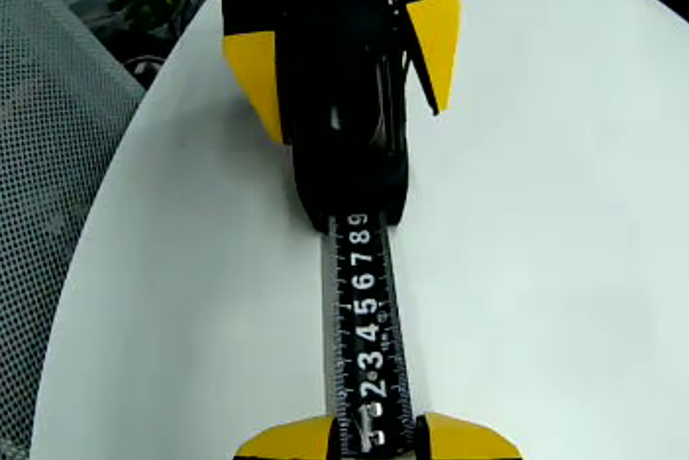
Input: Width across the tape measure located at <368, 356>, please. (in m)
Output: about 0.022 m
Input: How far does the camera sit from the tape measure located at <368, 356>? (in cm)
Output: about 12.9 cm
